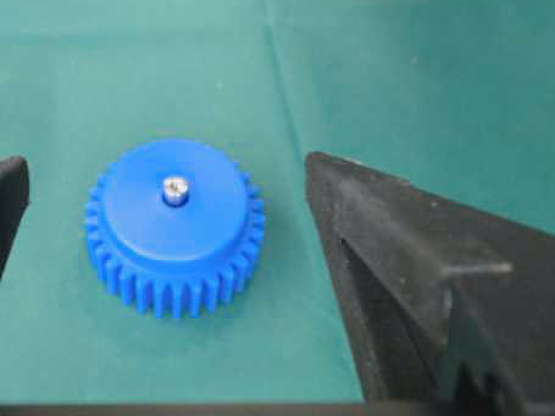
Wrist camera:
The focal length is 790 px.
A string stretched from the hub at (x=173, y=189) to the gear at (x=173, y=223) would measure 1.6 centimeters.
The span of the gear at (x=173, y=223) from edge to edge is 8.8 centimeters.
Looking through the camera, the gear at (x=173, y=223) is about 37.4 centimeters away.
